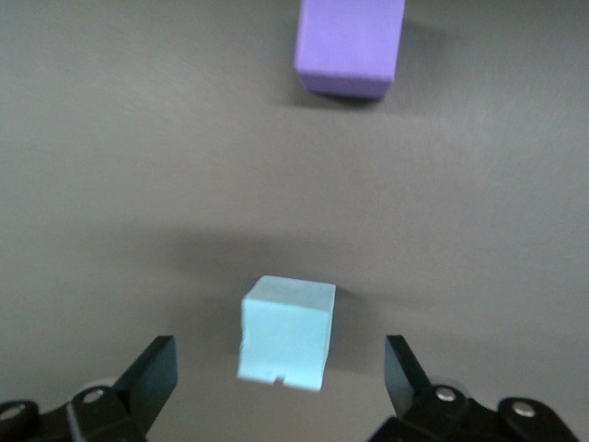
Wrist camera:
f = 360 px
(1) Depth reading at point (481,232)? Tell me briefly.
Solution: Looks like 28.0 cm.
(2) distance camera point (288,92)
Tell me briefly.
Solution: Its depth is about 28.5 cm.
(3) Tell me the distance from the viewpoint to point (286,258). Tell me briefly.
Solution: Depth: 30.4 cm.
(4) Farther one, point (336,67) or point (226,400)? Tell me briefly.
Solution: Point (226,400) lies farther out.
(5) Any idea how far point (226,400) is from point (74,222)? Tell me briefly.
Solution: Looks like 21.7 cm.
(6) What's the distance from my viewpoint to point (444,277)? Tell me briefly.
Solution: It's 28.8 cm away.
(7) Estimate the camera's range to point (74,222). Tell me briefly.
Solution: Roughly 32.6 cm.
